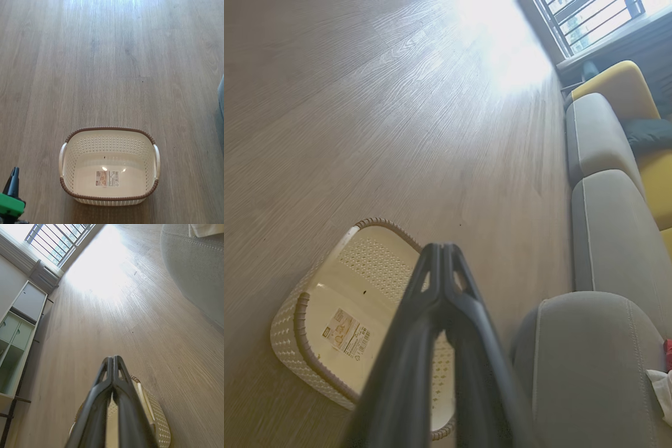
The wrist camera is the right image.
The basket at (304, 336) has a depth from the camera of 335 mm.
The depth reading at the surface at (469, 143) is 1118 mm.
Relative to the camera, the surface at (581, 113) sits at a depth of 2447 mm.
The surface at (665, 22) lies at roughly 3007 mm from the camera.
